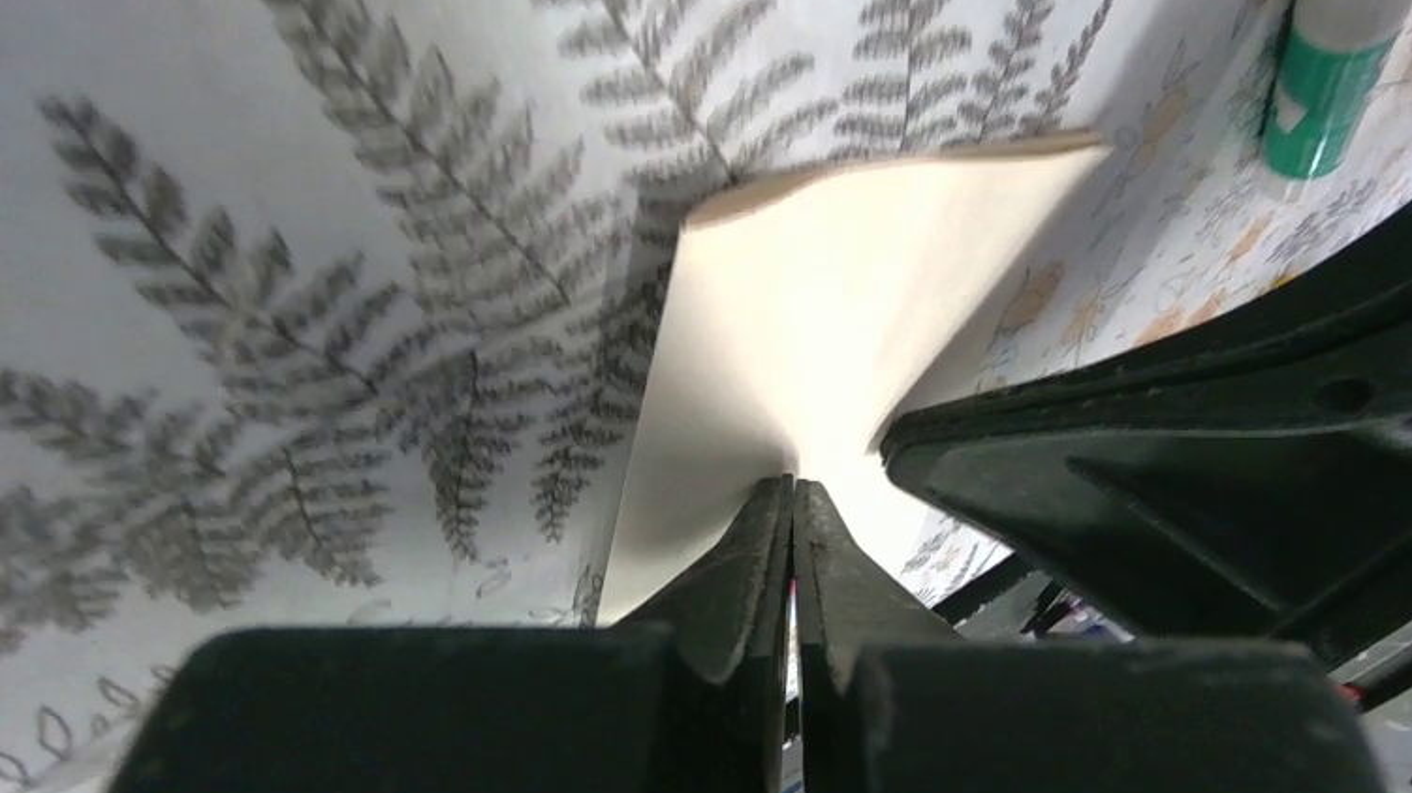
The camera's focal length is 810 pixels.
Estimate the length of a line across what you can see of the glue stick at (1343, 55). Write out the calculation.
Physical size: about 2.0 cm
Opposite edges: (1289, 32), (1379, 71)
Size in pixels = sqrt((1379 - 1289)^2 + (71 - 32)^2) = 98 px
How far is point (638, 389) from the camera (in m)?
0.11
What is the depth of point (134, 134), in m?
0.05
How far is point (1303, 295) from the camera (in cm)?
15.0
